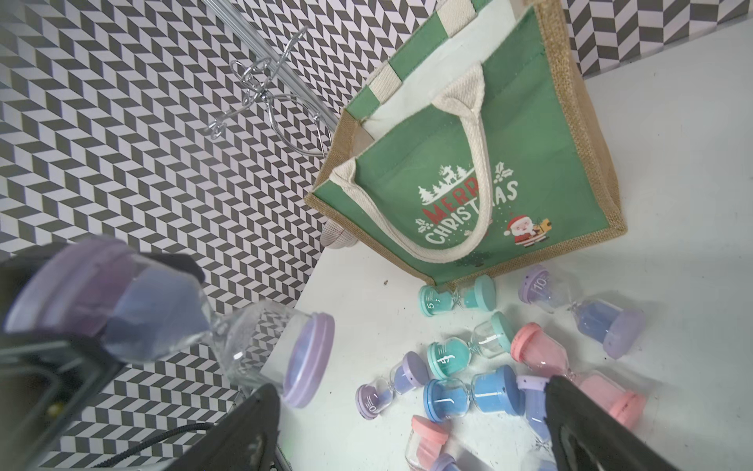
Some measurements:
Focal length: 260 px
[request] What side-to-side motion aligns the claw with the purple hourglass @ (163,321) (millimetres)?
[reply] Measured left/right from the fingertips, the purple hourglass @ (163,321) sits 88mm to the left.
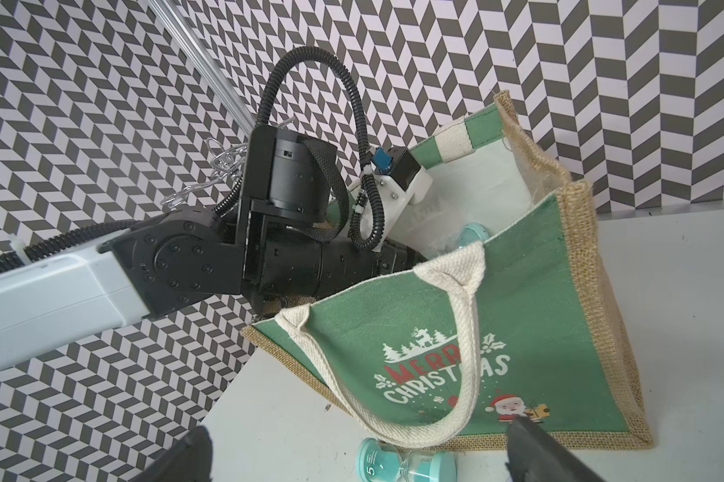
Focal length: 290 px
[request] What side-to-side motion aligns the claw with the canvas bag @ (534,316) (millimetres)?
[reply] Measured left/right from the fingertips, the canvas bag @ (534,316) sits 120mm to the right.
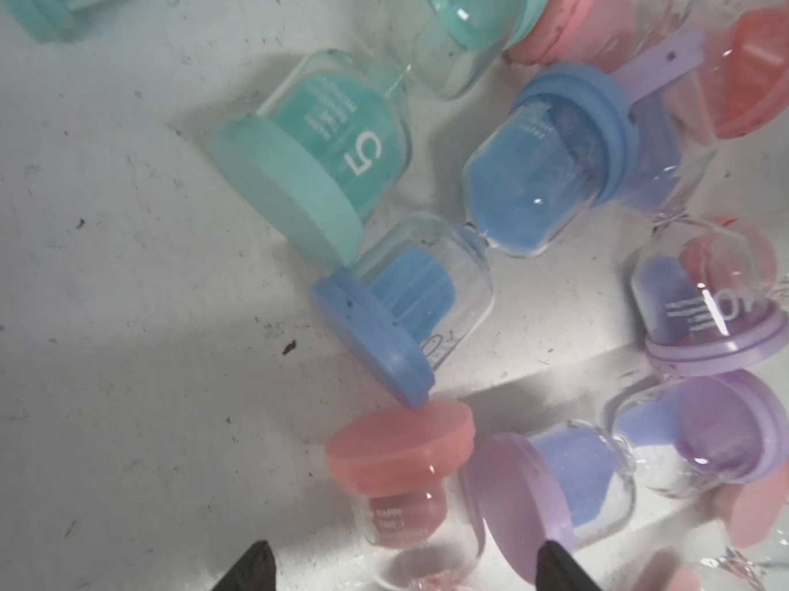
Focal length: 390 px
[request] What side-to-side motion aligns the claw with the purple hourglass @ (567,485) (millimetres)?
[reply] Measured left/right from the fingertips, the purple hourglass @ (567,485) sits 57mm to the right.
